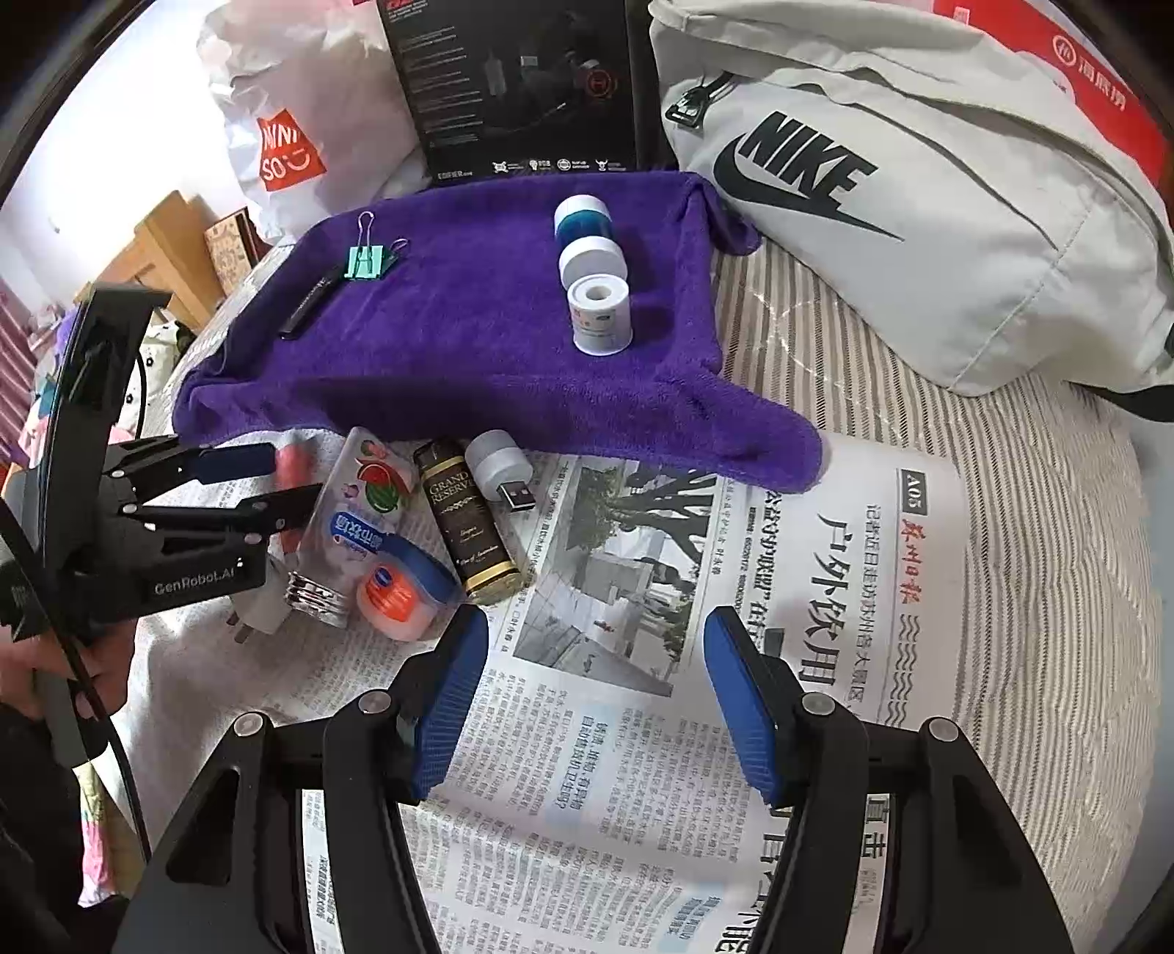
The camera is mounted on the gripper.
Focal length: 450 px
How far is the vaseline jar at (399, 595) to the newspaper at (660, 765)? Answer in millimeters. 111
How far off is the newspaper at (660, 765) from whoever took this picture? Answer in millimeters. 134
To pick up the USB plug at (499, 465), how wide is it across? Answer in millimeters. 23
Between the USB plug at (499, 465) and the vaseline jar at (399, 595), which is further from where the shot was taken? USB plug
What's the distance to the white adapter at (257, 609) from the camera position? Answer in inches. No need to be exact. 6
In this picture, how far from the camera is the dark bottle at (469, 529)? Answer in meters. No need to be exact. 0.17
